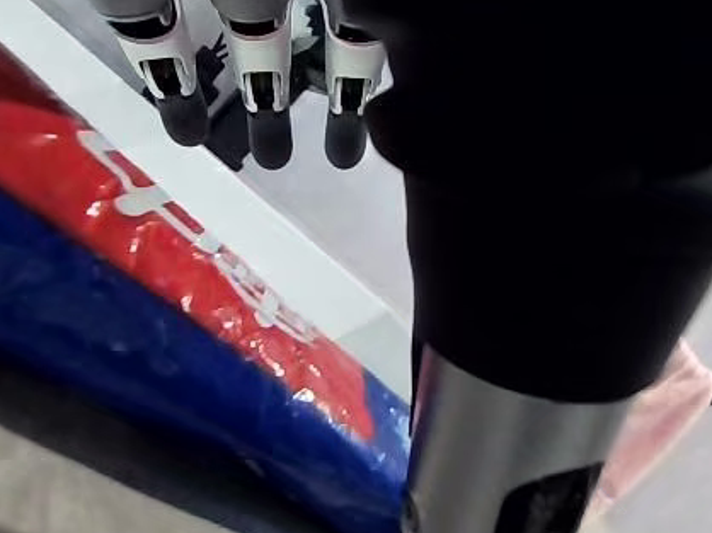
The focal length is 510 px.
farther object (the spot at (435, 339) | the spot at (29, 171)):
spot at (29, 171)
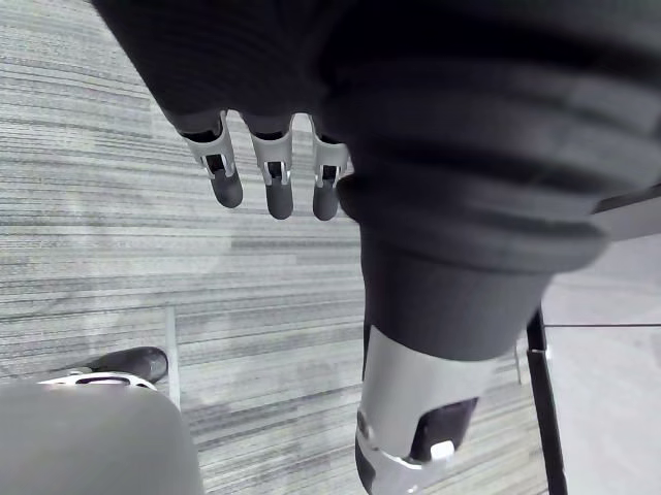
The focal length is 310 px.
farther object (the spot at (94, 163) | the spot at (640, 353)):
spot at (640, 353)
